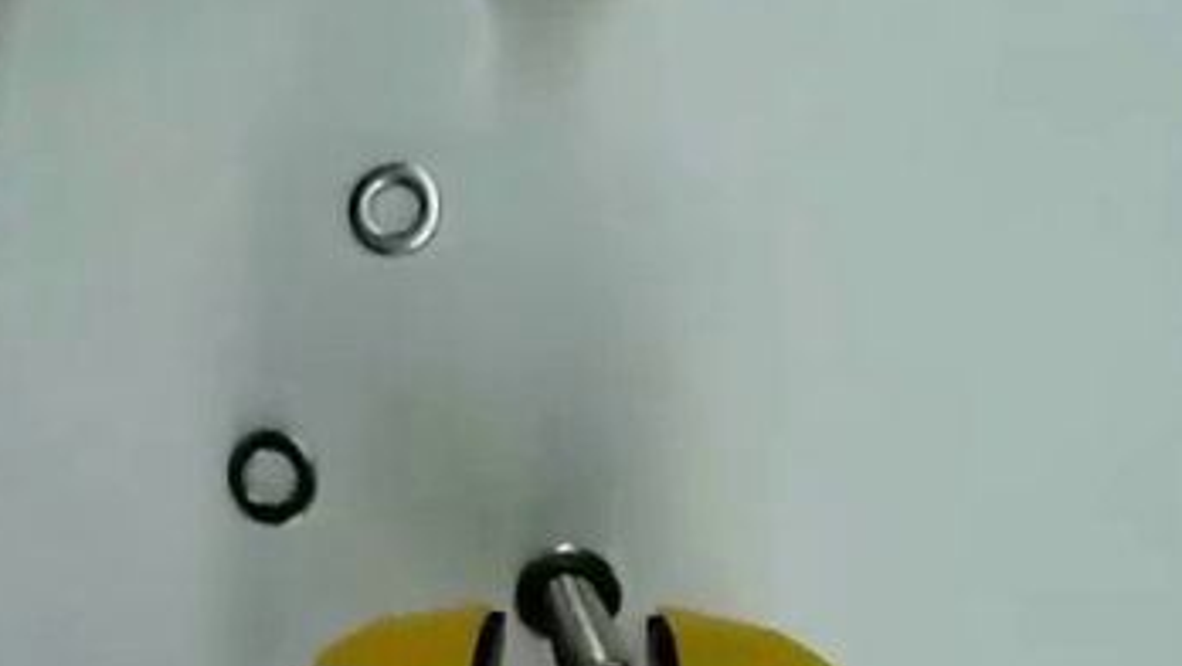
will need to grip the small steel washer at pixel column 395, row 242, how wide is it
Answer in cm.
1.9 centimeters
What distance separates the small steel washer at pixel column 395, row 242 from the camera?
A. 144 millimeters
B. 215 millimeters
A
